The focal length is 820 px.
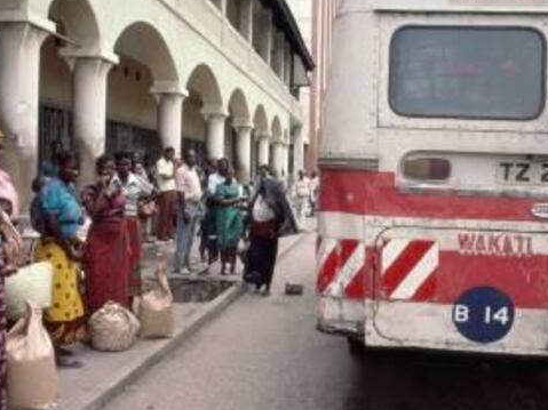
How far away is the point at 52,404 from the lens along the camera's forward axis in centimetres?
494

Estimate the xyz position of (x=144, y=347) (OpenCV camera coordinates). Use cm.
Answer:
(-108, 119, 699)

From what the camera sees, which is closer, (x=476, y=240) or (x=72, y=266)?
(x=476, y=240)

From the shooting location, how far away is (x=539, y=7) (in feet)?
15.1

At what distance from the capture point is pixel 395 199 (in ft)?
15.6

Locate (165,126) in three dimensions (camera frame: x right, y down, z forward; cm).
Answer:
(-207, -151, 1579)

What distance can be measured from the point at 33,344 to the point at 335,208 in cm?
187

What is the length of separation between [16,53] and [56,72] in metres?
5.27

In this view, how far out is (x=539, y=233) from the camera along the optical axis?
4.58 meters

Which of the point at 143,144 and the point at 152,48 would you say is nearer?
the point at 152,48

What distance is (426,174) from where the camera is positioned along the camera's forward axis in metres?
4.78

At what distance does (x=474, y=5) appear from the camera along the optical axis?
4673 millimetres

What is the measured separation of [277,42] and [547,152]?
31471 millimetres

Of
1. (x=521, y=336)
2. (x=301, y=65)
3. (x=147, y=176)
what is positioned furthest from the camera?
(x=301, y=65)

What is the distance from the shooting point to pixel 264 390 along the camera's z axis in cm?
613

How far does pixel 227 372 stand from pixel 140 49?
1107 centimetres

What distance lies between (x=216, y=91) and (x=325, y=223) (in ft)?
50.2

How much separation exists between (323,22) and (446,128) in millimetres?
56015

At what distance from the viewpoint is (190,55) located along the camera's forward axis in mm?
16512

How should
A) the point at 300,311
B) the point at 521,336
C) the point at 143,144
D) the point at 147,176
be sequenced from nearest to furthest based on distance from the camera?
the point at 521,336 → the point at 300,311 → the point at 147,176 → the point at 143,144

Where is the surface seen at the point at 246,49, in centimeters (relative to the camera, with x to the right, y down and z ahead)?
(-81, -458, 2420)

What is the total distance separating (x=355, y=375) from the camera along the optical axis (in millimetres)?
6625

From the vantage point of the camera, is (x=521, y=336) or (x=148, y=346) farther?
(x=148, y=346)
